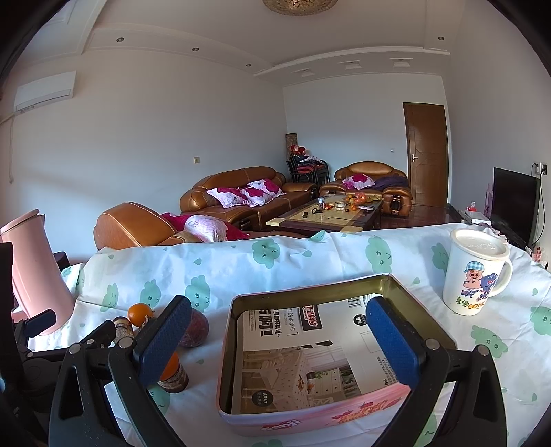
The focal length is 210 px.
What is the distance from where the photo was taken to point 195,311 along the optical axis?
0.731 feet

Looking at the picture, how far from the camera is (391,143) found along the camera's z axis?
3.508 metres

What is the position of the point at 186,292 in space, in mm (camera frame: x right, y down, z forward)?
(-143, 86, 301)

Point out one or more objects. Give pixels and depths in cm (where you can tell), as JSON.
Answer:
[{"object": "printed paper liner", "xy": [310, 344], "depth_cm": 21.0}, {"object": "tin box", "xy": [238, 330]}]

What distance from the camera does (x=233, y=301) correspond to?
0.229 metres

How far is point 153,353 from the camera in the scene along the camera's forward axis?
0.064 meters

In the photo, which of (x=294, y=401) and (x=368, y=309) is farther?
(x=294, y=401)

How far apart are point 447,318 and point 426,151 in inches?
176.01

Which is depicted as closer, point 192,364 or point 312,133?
point 192,364

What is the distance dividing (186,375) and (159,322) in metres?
0.143

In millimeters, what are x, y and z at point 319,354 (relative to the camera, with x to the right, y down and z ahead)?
(43, 124, 195)

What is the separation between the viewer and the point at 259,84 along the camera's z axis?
137.98 inches

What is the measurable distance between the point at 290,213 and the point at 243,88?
2911 millimetres

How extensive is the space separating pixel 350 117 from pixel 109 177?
4.334 meters

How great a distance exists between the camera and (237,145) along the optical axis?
3297mm

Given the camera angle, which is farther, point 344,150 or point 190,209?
point 344,150

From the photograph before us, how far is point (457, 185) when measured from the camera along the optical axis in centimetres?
282.8

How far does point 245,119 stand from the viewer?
3.366 metres
